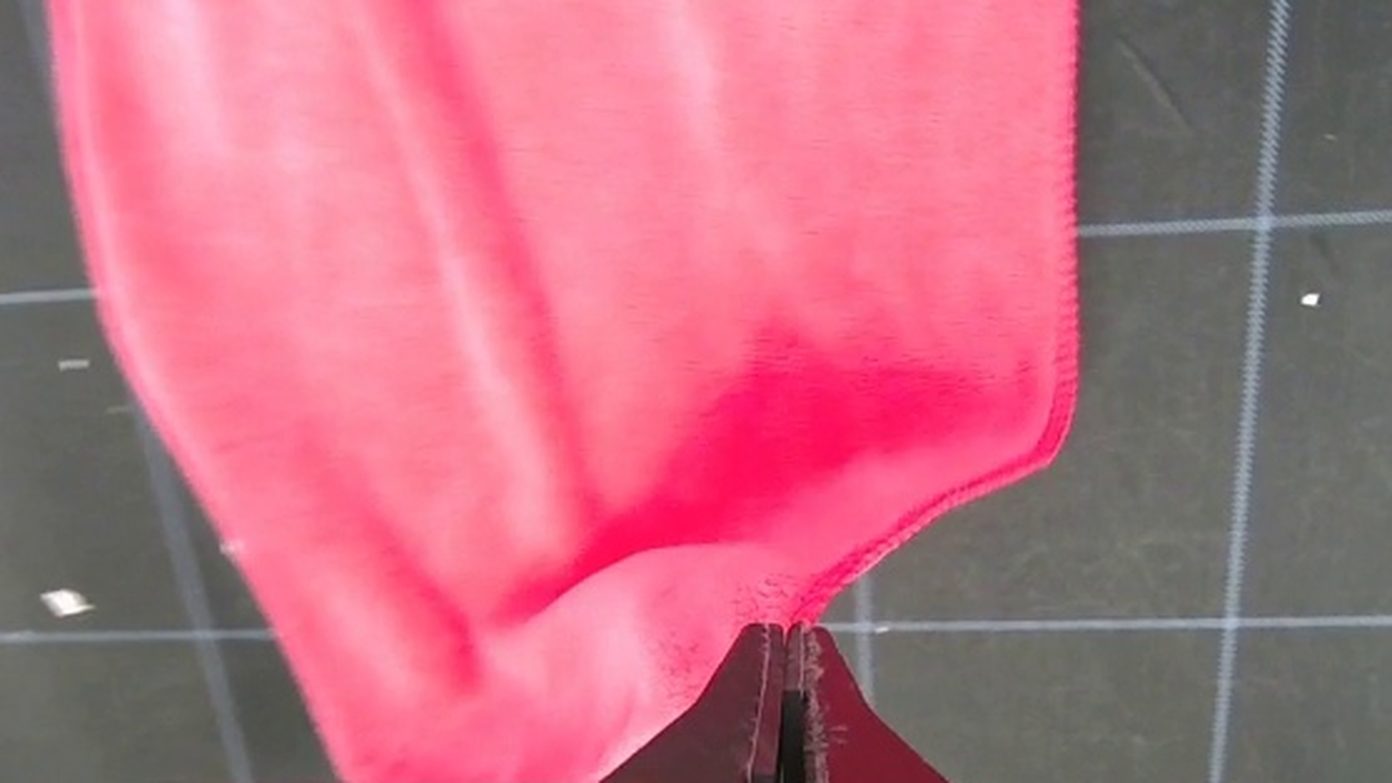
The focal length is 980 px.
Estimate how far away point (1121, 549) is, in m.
0.273
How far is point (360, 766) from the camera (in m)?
0.301
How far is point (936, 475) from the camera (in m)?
0.265
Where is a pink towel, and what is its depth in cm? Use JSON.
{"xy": [575, 290], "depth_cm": 26.4}
